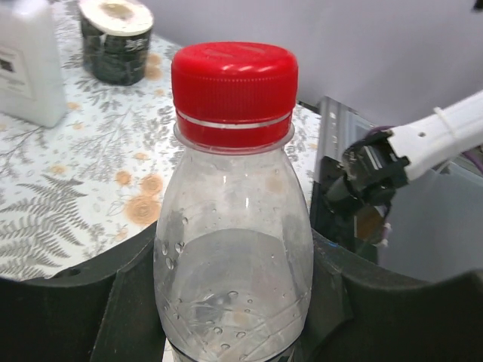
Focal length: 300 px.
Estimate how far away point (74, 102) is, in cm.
44.5
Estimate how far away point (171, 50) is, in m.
0.595
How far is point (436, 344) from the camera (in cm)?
4.2
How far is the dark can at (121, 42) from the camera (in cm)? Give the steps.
Physical size ~ 9.6 cm
Endpoints: (83, 42), (149, 42)
Size in the image = 149 - 83 = 66 px
Depth = focal length * physical size / size in the image = 300 * 9.6 / 66 = 43.6 cm
